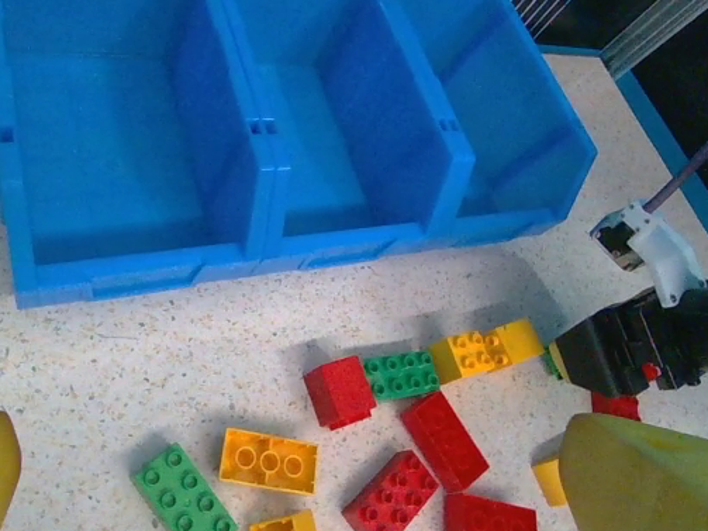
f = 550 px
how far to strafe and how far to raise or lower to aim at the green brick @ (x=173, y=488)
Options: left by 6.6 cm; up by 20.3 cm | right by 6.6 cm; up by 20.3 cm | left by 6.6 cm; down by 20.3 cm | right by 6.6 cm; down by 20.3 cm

left by 6.6 cm; down by 20.3 cm

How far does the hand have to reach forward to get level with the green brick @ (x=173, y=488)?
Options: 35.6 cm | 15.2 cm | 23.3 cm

15.2 cm

